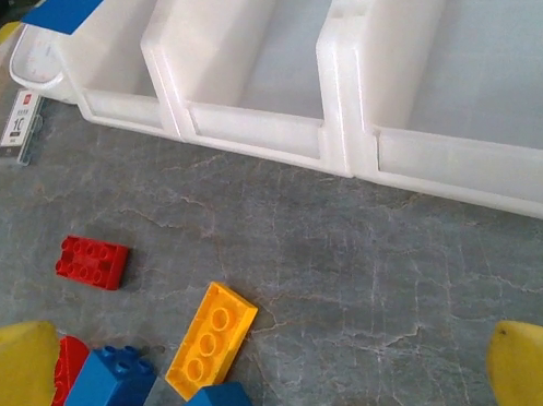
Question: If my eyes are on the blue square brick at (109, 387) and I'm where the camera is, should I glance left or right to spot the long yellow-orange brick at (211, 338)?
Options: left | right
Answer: right

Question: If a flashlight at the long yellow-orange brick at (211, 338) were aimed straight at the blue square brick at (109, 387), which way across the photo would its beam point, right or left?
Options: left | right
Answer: left

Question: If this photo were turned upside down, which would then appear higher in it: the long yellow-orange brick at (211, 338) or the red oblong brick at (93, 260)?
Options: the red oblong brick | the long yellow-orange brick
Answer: the long yellow-orange brick

